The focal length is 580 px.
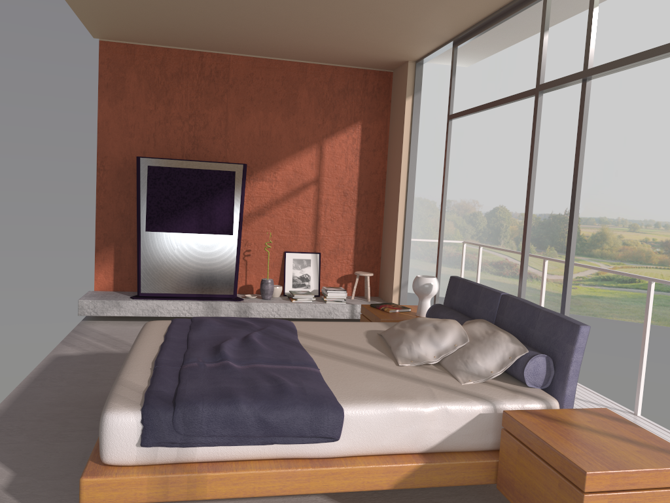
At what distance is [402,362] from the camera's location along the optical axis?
134 inches

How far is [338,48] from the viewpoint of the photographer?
6.37 m

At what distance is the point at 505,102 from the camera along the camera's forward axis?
4.77 m

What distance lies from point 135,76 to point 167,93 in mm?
398

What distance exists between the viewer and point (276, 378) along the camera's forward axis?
288 centimetres

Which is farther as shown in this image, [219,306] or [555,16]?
[219,306]

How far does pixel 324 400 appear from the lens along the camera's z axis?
2709 mm

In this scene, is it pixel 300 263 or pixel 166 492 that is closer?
pixel 166 492

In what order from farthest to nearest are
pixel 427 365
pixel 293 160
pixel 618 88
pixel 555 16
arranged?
1. pixel 618 88
2. pixel 293 160
3. pixel 555 16
4. pixel 427 365

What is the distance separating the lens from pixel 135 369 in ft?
10.0

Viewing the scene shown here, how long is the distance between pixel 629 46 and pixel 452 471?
2201cm

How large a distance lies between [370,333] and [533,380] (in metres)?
1.33

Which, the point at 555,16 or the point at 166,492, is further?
the point at 555,16

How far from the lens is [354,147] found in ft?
24.0

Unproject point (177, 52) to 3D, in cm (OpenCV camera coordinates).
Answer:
(-183, -231, 676)

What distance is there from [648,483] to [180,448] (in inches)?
74.7

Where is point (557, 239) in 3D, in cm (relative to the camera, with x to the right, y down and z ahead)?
(844, -46, 2204)

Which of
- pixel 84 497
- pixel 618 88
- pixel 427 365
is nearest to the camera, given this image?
pixel 84 497

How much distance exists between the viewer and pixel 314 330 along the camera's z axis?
416 cm

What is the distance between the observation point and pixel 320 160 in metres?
7.24

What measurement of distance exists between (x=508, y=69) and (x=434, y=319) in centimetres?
2105

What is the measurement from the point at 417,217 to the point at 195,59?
18.5m

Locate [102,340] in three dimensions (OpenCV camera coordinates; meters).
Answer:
(-2.28, 0.87, 5.68)
